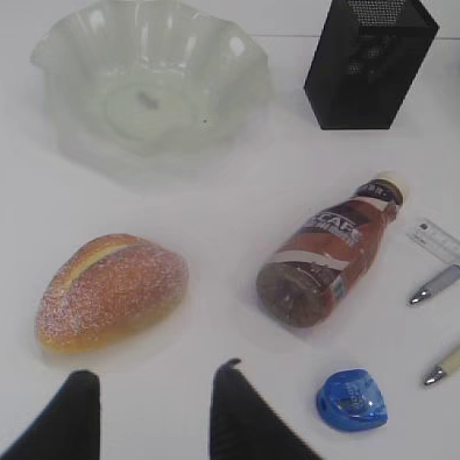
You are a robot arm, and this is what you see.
1. In the picture, if the bread at x=122, y=282 slid a little to the left, would the sideways gap between the bread at x=122, y=282 and the blue sharpener at x=349, y=402 widen?
yes
2. Counting the bread at x=122, y=282 and the blue sharpener at x=349, y=402, how many lie further left in the image than the blue sharpener at x=349, y=402: none or one?
one
